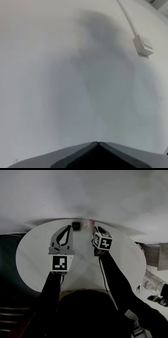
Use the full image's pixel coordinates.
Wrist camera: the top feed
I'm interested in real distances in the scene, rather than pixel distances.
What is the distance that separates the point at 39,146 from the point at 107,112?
0.646ft

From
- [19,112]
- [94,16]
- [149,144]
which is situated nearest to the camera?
[19,112]

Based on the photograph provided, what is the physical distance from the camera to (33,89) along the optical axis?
0.213m

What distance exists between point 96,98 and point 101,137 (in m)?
0.107

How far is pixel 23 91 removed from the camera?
0.674 ft

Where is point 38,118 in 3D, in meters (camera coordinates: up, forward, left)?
(-0.077, 0.195, 0.108)

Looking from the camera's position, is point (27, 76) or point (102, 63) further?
point (102, 63)

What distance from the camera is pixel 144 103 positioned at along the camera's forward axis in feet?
0.917

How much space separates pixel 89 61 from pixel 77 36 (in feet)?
0.327

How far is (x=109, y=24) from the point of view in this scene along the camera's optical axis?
0.363 m

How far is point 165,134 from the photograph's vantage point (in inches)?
10.42

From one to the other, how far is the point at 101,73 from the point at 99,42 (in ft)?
0.411

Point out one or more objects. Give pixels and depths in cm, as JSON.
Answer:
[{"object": "small box", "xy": [143, 47], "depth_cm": 32.0}]

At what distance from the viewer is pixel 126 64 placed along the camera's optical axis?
1.022 feet

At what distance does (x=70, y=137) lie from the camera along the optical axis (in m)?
0.196

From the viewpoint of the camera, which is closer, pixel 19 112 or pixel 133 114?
pixel 19 112

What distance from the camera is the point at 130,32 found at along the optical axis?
1.287 feet

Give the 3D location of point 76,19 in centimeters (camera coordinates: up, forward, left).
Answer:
(25.0, 32.2, 3.4)
